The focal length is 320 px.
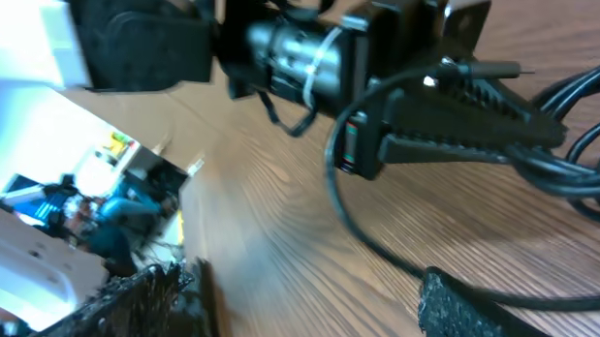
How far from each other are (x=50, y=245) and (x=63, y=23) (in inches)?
8.71

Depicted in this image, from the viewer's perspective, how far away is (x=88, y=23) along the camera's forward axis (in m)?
0.167

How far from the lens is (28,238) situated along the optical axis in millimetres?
276

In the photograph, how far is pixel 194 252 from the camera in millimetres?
583

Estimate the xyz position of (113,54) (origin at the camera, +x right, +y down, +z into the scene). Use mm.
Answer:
(-104, -64, 175)

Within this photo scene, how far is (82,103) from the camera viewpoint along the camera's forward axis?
718 millimetres

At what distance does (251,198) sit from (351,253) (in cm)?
25.9

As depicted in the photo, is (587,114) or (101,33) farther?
(587,114)

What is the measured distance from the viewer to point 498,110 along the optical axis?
0.479 ft

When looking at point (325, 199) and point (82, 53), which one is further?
point (325, 199)

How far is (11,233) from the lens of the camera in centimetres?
26.4

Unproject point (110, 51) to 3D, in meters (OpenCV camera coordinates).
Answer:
(-0.105, -0.065, 0.174)

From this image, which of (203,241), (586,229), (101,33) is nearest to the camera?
(101,33)

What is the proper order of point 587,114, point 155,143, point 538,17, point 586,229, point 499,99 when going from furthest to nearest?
point 155,143 → point 538,17 → point 587,114 → point 586,229 → point 499,99

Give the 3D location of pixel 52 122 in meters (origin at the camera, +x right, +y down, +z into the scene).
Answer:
(-2.430, -0.453, 3.067)

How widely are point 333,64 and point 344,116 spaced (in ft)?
0.092

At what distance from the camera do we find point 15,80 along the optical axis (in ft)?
0.592

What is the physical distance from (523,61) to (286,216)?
0.315m

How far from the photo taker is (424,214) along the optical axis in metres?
0.280

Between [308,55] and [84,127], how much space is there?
3726mm

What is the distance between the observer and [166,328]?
8.7 cm

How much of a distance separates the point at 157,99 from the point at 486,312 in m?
0.836

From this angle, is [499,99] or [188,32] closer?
[499,99]
